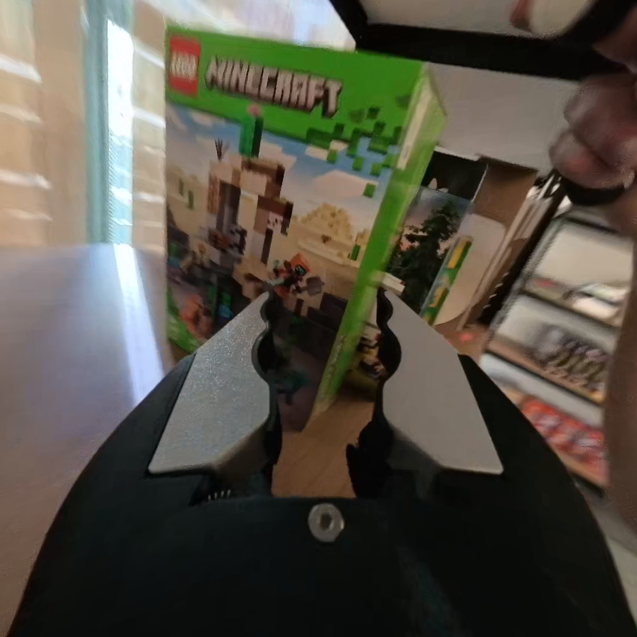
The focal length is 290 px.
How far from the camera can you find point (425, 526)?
4.7cm

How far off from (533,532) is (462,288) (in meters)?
0.530

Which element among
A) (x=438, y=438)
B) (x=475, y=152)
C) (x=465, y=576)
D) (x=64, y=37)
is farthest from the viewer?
(x=475, y=152)

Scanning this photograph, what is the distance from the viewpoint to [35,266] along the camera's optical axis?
376mm

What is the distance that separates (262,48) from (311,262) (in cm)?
12.8

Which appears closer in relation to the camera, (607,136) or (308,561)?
(308,561)

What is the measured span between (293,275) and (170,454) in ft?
0.524

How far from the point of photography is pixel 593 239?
220.5cm

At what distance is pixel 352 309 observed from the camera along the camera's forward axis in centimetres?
21.0

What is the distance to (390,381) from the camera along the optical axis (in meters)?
0.081

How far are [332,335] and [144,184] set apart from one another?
550 mm

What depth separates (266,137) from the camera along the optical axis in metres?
0.190

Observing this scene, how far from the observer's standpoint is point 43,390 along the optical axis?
0.737 ft

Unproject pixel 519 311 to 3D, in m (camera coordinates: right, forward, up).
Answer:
(1.857, 2.591, 0.059)

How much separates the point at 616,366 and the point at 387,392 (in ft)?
0.821

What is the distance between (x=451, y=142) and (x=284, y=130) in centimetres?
151.4

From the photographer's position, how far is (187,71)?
8.03 inches

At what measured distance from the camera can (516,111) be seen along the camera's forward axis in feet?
2.786

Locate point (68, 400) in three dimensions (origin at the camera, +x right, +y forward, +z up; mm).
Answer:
(-187, 223, -62)

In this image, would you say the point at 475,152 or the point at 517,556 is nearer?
the point at 517,556

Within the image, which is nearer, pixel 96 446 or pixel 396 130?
pixel 396 130

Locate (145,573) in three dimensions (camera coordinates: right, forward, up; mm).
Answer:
(-26, 44, -39)

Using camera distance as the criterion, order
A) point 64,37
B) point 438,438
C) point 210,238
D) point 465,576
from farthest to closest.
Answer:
point 64,37
point 210,238
point 438,438
point 465,576
